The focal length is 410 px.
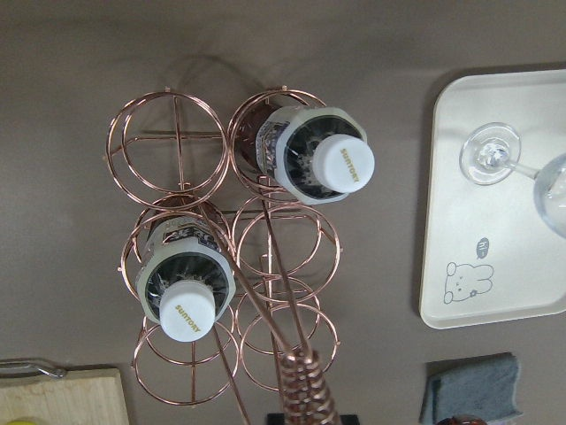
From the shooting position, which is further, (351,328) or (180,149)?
(351,328)

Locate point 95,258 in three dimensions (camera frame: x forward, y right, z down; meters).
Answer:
(0.442, -0.203, 0.047)

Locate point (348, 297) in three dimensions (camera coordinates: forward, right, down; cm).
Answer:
(50.1, 8.0, 10.0)

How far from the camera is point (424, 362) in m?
0.555

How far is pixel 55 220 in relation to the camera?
0.422 meters

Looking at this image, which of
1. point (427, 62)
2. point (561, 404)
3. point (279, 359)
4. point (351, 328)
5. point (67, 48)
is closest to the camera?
point (279, 359)

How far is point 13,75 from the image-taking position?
1.211 ft

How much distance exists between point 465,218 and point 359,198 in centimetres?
13.2

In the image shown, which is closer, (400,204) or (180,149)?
(180,149)

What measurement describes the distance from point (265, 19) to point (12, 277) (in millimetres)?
372

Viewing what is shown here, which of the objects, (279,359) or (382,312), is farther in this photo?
(382,312)

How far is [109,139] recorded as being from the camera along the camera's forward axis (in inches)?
15.31

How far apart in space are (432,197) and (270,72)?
0.227 meters

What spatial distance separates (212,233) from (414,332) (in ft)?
1.074

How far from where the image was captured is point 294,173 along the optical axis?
0.846ft

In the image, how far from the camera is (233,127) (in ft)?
1.304

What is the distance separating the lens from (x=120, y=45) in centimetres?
37.1

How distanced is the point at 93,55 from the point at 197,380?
1.263 feet

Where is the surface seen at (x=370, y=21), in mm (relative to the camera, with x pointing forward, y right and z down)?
(390, 83, -183)

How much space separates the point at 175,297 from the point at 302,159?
0.366 ft

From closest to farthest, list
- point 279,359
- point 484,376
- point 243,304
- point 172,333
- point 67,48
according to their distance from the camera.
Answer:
point 279,359, point 172,333, point 67,48, point 243,304, point 484,376

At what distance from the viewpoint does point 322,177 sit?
0.232 meters

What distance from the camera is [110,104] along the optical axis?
1.274 feet
